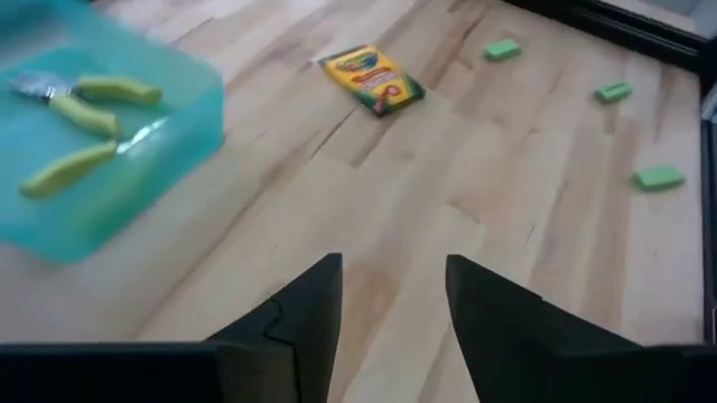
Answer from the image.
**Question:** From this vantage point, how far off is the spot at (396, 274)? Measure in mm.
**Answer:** approx. 289 millimeters

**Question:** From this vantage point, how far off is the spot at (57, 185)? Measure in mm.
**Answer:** approx. 283 millimeters

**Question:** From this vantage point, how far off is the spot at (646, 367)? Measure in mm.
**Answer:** approx. 40 millimeters

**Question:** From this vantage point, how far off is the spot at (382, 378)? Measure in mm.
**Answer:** approx. 245 millimeters

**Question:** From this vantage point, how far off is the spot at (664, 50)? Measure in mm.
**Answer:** approx. 515 millimeters

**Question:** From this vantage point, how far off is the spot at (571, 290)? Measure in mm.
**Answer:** approx. 299 millimeters

